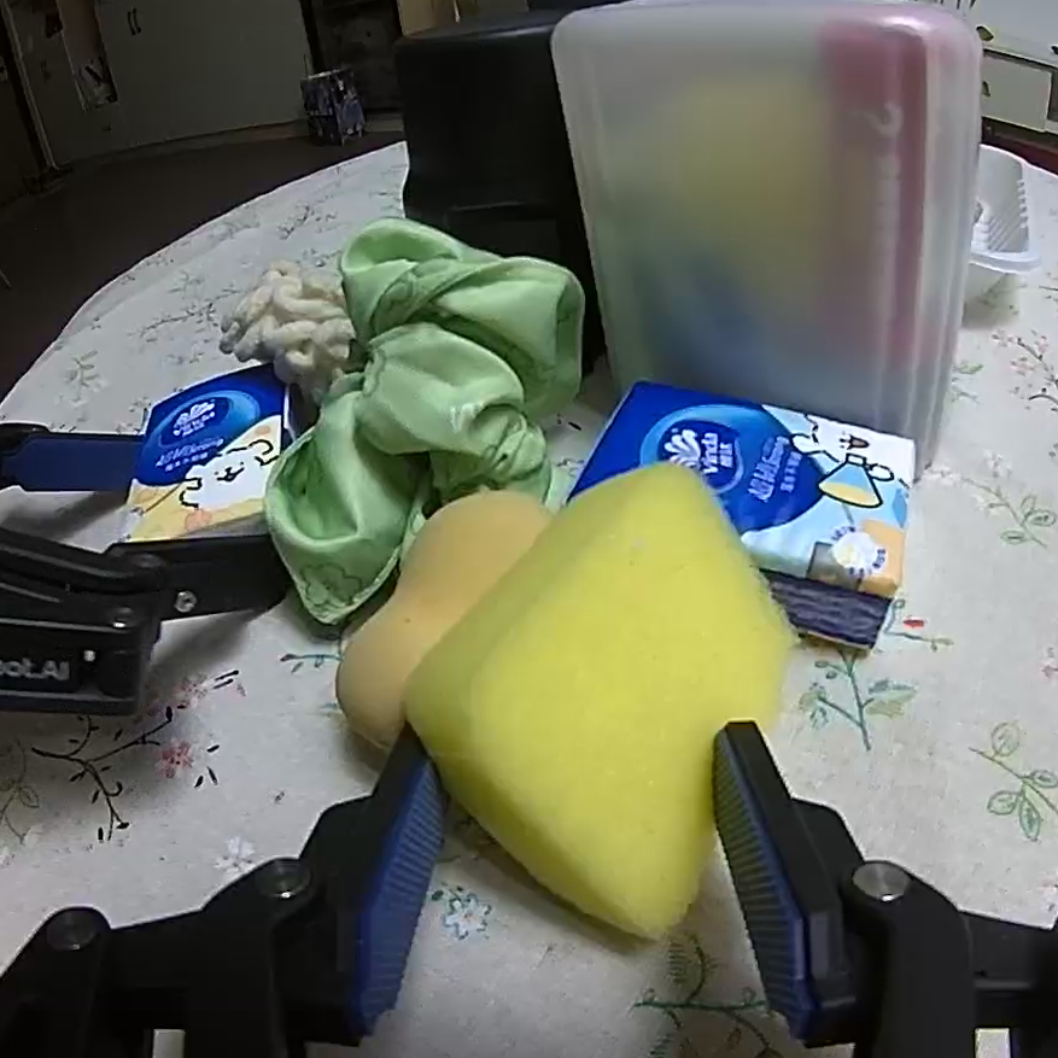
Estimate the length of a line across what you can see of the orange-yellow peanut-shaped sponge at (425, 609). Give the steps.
Actual size ~ 5.2 cm
Opposite edges: (347, 722), (510, 490)
Apparent size = sqrt((510 - 347)**2 + (722 - 490)**2) = 284 px
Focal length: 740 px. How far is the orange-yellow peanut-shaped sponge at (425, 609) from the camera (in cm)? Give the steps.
Depth = focal length * actual size / apparent size = 740 * 5.2 / 284 = 13.5 cm
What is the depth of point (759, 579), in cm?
13.4
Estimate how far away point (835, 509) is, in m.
0.149
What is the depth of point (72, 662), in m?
0.111
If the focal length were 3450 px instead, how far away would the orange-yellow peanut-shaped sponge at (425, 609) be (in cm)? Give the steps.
Depth = focal length * actual size / apparent size = 3450 * 5.2 / 284 = 63.2 cm
